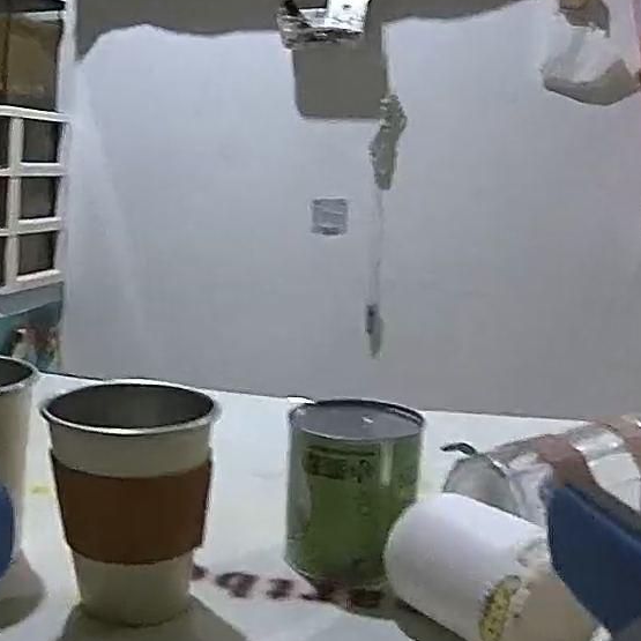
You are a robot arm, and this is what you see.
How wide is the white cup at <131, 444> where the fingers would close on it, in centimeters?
About 7 centimeters
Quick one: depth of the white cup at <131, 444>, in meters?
About 0.35 meters
